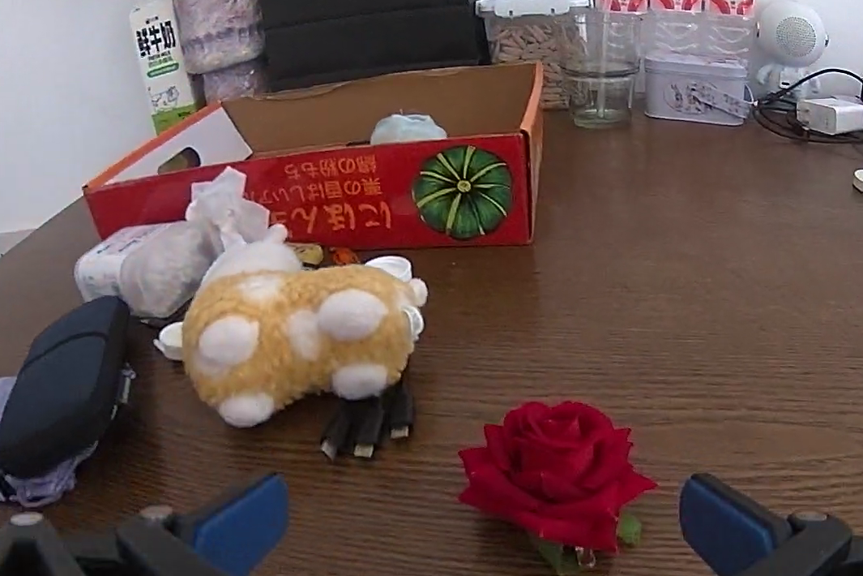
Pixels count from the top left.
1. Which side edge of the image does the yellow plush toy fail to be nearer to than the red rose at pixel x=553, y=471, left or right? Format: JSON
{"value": "right"}
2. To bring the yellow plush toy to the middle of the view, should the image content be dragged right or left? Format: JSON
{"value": "right"}
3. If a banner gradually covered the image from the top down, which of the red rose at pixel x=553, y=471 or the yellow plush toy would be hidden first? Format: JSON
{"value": "the yellow plush toy"}
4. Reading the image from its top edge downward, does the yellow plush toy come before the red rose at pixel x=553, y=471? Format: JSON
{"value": "yes"}
